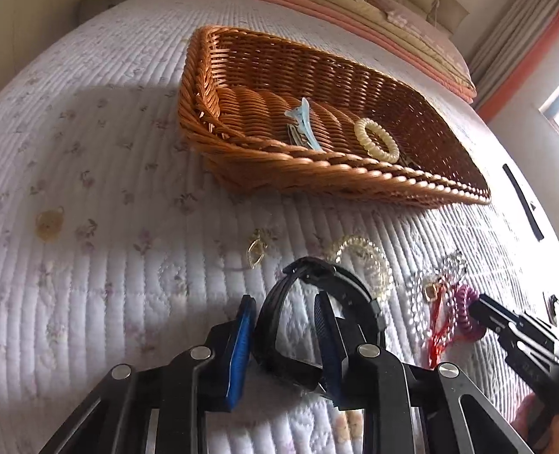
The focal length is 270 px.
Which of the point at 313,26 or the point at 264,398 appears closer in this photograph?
the point at 264,398

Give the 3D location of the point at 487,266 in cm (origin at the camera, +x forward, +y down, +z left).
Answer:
(25.5, 4.6, -26.0)

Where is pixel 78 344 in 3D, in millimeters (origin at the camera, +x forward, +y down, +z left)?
(93, 56, 99)

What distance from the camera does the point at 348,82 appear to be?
10.33 inches

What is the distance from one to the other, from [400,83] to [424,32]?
1.137 meters

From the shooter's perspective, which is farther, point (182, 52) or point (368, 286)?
point (182, 52)

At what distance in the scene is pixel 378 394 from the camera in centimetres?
5.7

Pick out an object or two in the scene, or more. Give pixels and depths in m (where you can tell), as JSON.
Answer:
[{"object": "black strip", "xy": [524, 202]}, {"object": "light-blue hair clip", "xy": [302, 124], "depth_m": 0.203}, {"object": "small gold charm", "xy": [256, 249], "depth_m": 0.159}, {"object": "black watch", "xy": [353, 295], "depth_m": 0.137}, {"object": "cream spiral tie", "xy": [377, 140]}, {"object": "brown wicker basket", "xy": [373, 180], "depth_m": 0.136}]

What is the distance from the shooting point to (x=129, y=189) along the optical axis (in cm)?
14.8

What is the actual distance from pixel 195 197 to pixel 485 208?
43.9 centimetres

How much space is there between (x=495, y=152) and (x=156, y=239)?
1083 mm

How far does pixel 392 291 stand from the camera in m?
0.179

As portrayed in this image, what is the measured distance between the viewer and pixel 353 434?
11.3cm

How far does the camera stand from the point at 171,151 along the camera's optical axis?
6.92 inches

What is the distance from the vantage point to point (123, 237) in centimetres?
13.1

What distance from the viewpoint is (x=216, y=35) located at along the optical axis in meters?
0.191

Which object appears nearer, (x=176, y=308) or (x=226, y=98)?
(x=176, y=308)

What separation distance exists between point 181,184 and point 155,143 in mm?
45
